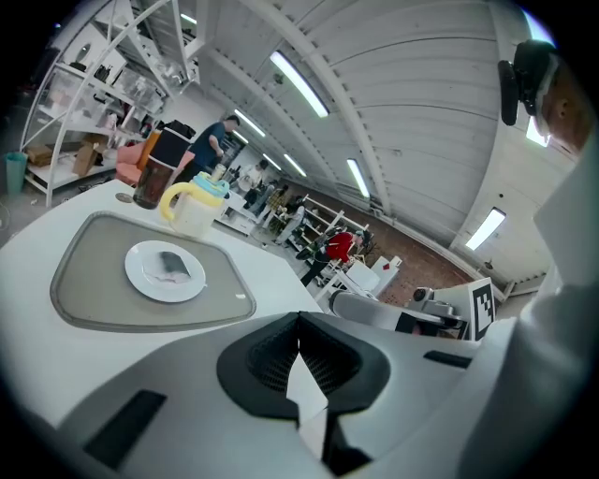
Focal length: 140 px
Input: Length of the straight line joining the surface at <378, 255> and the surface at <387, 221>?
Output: 3.4 feet
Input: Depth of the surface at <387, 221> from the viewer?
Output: 11.8 feet
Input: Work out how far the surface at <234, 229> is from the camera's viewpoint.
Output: 8.8 feet
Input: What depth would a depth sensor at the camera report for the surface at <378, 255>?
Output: 11.4 feet
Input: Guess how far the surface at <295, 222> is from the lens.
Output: 12.0 feet
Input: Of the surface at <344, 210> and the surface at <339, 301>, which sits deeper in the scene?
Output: The surface at <344, 210>
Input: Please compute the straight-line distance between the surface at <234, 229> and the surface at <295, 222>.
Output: 5.1 feet
